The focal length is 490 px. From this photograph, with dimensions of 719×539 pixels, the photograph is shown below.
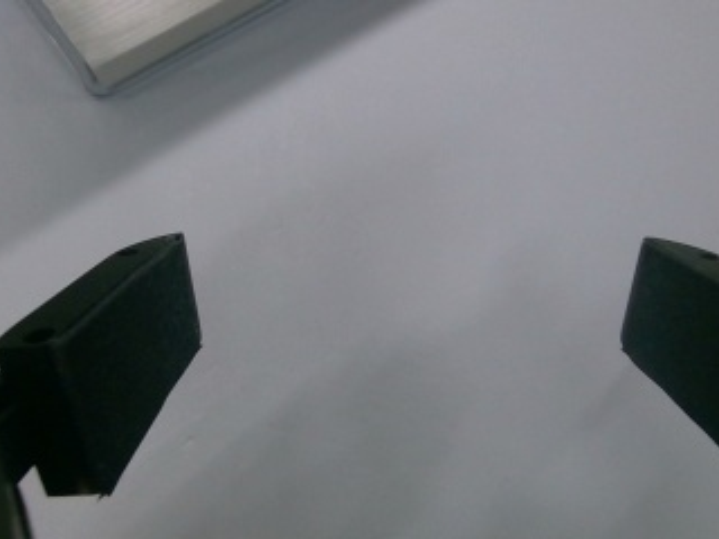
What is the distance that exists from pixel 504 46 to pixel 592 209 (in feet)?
0.276

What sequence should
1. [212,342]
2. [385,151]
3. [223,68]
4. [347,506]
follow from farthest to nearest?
[223,68], [385,151], [212,342], [347,506]

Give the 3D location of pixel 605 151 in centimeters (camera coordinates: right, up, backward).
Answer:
(8.7, 4.2, -16.8)

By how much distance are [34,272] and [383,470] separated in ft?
0.437

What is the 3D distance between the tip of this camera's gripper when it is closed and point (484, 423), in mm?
48

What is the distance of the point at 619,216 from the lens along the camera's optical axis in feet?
0.510

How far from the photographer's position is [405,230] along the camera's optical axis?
161 mm

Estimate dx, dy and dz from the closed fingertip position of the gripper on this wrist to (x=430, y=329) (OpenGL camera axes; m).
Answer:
(0.007, -0.016, -0.033)

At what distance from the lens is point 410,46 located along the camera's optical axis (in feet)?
0.665

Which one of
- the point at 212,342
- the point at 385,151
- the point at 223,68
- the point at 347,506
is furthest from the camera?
the point at 223,68

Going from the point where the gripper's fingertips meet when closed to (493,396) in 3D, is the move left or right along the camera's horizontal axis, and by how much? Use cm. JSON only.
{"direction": "right", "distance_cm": 2.3}

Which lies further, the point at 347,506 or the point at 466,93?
the point at 466,93

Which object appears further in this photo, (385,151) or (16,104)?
(16,104)

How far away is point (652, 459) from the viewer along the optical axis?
12.1 centimetres

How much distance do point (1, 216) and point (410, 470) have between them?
170 mm

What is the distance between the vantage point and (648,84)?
18.1 cm

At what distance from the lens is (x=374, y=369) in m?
0.139

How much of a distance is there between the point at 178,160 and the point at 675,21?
20.7cm

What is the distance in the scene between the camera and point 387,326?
145mm

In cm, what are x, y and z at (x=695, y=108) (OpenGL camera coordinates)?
(12.4, 5.9, -17.3)

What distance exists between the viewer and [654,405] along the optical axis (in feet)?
0.417

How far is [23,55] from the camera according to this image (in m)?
0.224

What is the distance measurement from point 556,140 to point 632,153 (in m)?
0.026

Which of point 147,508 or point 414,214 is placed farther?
point 414,214

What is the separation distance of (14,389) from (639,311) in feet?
0.346

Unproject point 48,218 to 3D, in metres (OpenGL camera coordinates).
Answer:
(-0.112, 0.018, -0.179)

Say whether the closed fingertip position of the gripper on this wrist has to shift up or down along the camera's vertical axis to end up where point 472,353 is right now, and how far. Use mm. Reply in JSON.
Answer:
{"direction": "down", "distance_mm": 22}
